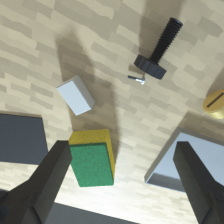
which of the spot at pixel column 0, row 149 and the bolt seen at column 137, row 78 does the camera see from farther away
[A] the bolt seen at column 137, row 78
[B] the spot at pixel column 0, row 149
B
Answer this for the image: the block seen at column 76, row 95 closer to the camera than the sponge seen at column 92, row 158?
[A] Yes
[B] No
A
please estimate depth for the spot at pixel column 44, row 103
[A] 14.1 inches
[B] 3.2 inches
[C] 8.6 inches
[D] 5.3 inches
C
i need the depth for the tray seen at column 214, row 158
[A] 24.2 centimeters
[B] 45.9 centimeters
A
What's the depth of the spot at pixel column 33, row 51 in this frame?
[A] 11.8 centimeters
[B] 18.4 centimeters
B
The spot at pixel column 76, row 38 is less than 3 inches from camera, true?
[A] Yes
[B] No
B
